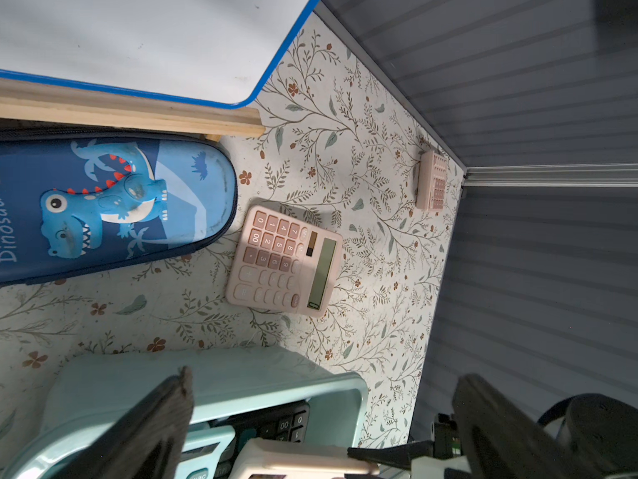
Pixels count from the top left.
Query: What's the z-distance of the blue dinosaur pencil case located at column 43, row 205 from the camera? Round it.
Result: 21 centimeters.
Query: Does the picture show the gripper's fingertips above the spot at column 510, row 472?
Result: Yes.
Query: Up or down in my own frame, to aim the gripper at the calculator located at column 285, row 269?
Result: It's down.
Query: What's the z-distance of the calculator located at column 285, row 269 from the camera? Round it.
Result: 37 centimeters.
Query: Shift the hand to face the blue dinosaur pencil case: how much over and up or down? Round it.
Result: 20 centimeters to the left; 1 centimeter up.
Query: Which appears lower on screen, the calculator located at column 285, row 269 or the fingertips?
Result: In the camera image, the fingertips appear lower than the calculator located at column 285, row 269.
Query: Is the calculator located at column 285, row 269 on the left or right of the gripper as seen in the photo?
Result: Left.
